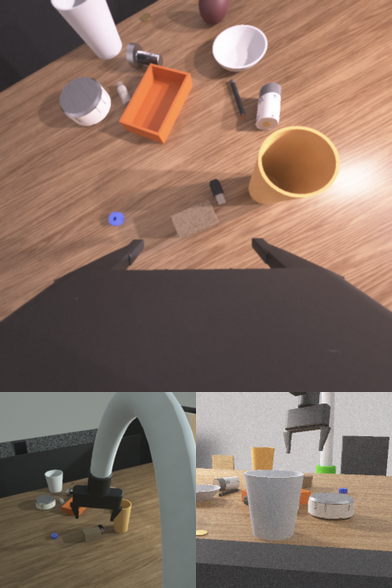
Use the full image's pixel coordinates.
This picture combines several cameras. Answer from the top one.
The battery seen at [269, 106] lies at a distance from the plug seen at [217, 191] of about 5.9 inches.
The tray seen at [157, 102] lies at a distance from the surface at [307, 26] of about 12.3 inches.
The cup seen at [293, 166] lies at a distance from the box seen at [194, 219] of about 5.7 inches.
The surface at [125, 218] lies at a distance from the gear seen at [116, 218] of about 0.6 inches.
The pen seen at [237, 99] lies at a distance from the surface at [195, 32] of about 7.5 inches.
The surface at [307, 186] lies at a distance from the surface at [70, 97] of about 16.1 inches.
